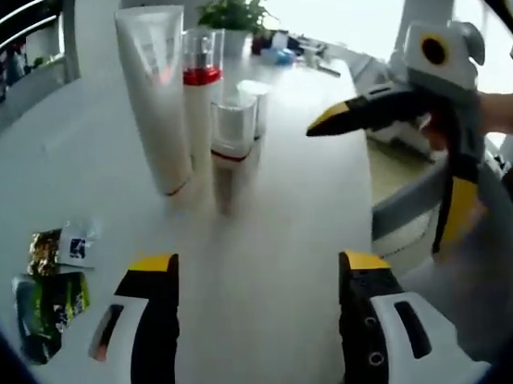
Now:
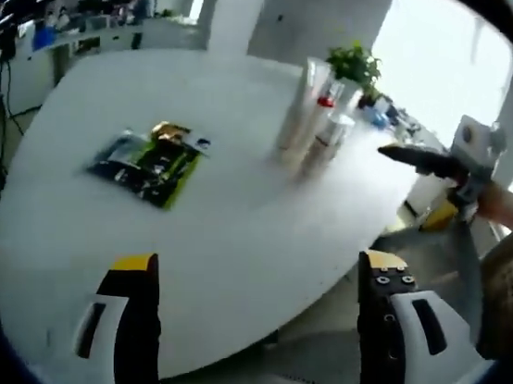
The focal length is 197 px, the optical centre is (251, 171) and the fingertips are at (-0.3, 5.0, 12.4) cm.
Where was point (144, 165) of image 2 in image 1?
[50, 330]
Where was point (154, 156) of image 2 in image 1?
[49, 309]
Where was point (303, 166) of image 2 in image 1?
[219, 200]
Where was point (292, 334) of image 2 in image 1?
out of view
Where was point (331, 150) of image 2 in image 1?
[252, 156]
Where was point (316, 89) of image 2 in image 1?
[175, 63]
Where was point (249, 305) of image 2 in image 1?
out of view
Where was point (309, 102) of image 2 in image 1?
[169, 93]
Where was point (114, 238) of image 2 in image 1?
out of view
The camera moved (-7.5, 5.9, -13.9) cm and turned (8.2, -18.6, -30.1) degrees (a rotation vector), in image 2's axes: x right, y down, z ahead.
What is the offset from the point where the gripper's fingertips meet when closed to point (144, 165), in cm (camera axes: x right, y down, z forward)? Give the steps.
Match in image 1: (50, 330)
Lens distortion: too large to triangulate
Depth by eye ≈ 24.9 cm
Right of the camera ≈ -15.2 cm
Down from the camera ≈ -0.8 cm
Offset = (right, down, depth) - fingertips = (-15.2, -0.8, 24.9) - (-0.3, 5.0, 12.4) = (-14.9, -5.8, 12.5) cm
Is that point where the fingertips would close? no
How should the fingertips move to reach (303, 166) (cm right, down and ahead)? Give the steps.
Match in image 1: (219, 200)
Lens distortion: small
With the camera's turn undone = (219, 200) rotated by (-8.2, 18.6, 30.1) degrees = (263, 224)
Parallax in y = 224 - 166 = 58 px
Pixels from centre = 224 - 171 = 53 px
Depth = (focal length × move down - pixels from centre × move ahead) / parallax = (197 × 5.9 - 53 × (-13.9)) / 58 = (1162.3 - (-736.7)) / 58 = 1899 / 58 = 32.7 cm
Right of the camera ≈ 8.8 cm
Down from the camera ≈ -0.9 cm
Offset = (right, down, depth) - fingertips = (8.8, -0.9, 32.7) - (-0.3, 5.0, 12.4) = (9.1, -5.9, 20.3) cm
Is that point where the fingertips would close? no
